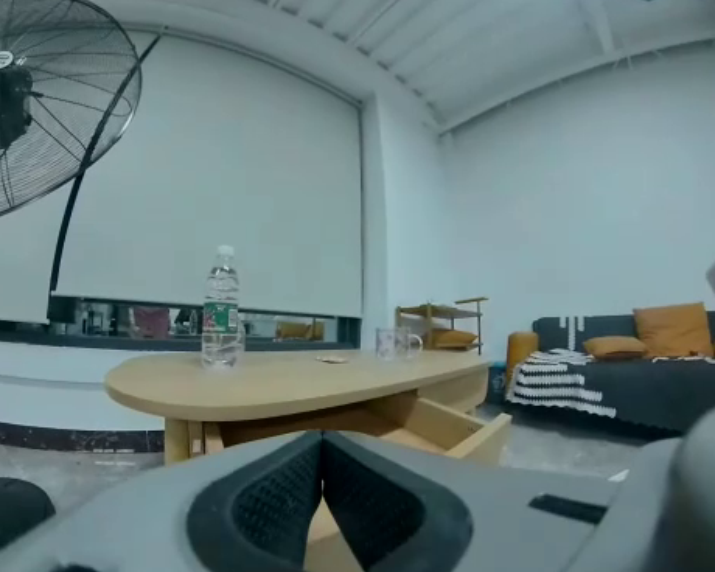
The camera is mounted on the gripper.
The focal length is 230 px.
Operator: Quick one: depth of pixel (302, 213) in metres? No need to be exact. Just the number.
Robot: 1.43
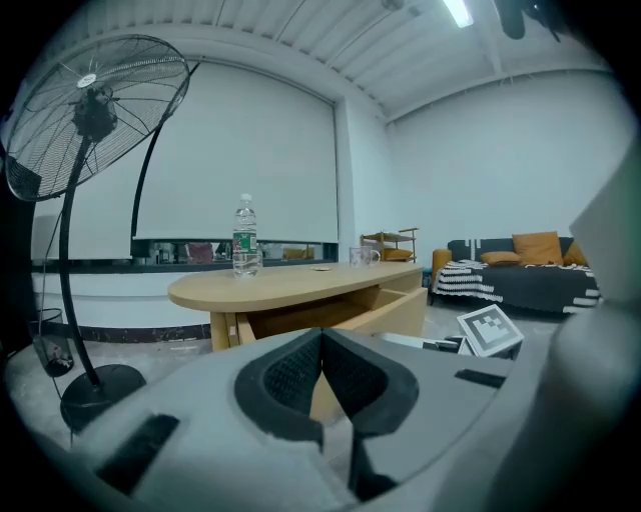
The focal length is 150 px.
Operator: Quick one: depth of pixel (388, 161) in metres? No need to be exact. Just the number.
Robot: 1.90
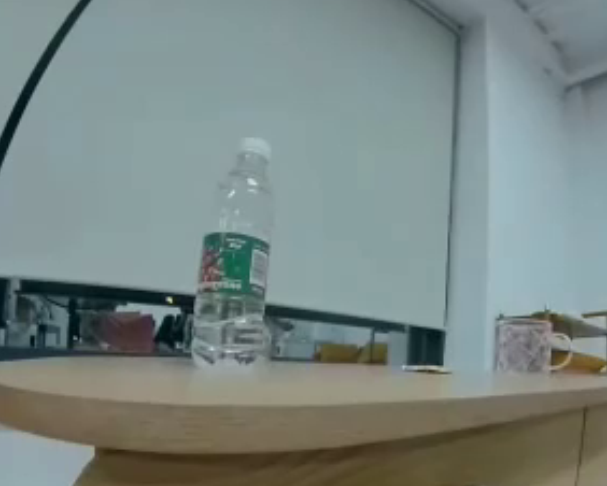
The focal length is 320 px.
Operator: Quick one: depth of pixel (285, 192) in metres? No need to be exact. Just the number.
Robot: 1.24
